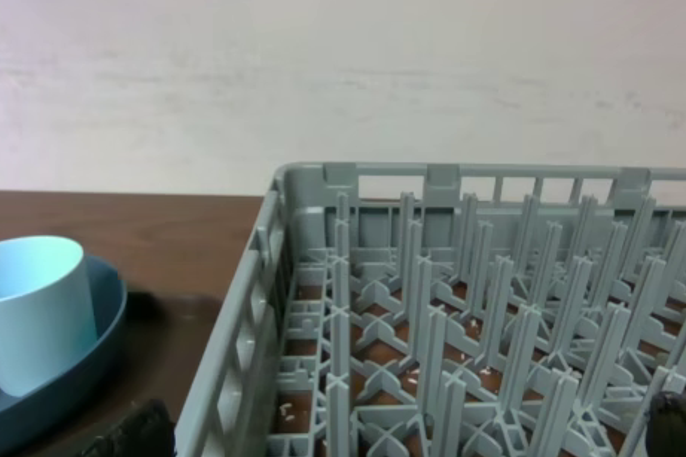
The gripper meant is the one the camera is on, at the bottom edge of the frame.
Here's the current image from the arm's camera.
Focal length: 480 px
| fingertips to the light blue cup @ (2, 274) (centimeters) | 33 |
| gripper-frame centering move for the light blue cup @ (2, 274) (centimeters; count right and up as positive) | (-25, -6) |
